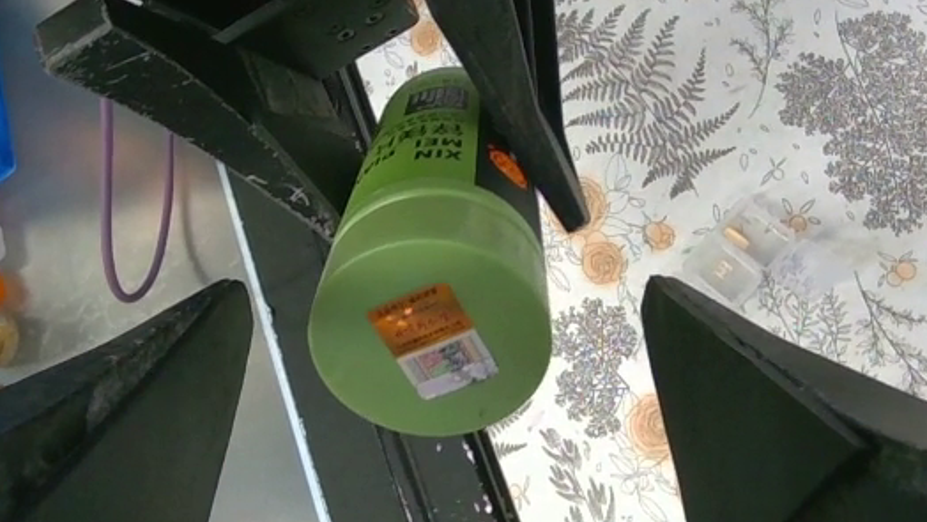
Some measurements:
Could you work out how far sideways the hand has to go to line up with the container near (429, 333)?
0.3 cm left.
